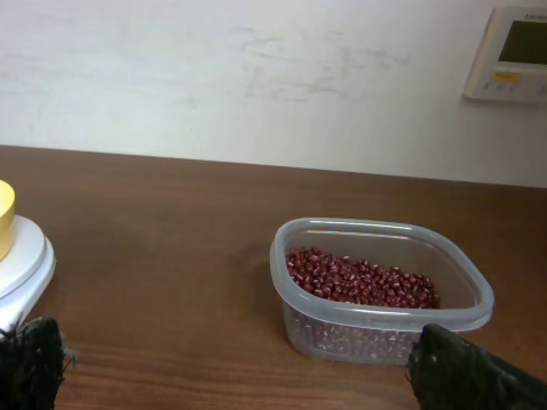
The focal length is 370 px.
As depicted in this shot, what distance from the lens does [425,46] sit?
0.557m

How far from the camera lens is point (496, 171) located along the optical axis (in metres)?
0.663

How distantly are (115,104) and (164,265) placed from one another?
326 millimetres

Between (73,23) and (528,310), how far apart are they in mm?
666

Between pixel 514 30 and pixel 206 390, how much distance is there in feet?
1.995

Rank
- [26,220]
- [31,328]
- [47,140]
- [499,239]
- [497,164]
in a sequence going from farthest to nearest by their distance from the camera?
[497,164] → [47,140] → [499,239] → [26,220] → [31,328]

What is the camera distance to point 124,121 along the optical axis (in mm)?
583

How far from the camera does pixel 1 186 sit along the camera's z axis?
306mm

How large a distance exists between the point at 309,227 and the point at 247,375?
13.4 cm

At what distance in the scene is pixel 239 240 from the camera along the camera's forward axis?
17.04 inches

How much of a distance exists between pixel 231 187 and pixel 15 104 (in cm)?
37.7

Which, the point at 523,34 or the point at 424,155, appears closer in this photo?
the point at 523,34

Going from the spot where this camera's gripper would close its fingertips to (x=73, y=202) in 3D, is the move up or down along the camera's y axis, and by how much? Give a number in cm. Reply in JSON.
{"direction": "up", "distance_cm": 3.8}

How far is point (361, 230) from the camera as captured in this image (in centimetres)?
34.8

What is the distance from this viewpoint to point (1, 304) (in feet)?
0.889

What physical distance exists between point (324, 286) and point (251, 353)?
0.262 ft

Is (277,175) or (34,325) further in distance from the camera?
(277,175)

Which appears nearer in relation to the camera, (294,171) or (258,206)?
(258,206)

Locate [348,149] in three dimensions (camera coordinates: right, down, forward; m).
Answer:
(0.123, -0.092, 0.630)

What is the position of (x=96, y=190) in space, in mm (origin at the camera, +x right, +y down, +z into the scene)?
(-247, -20, 495)

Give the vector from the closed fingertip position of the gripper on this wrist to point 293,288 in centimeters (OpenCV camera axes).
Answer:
(2.2, 2.4, 16.9)

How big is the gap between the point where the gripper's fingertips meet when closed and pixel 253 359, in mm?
216

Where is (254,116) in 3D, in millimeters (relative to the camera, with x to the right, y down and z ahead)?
(-31, -141, 593)

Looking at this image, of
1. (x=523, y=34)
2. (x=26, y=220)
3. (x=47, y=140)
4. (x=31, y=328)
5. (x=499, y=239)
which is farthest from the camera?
(x=47, y=140)

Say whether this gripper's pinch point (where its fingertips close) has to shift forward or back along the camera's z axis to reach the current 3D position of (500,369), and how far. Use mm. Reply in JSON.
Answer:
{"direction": "back", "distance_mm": 23}

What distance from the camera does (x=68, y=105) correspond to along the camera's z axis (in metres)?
0.563

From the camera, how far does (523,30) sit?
54.5 cm
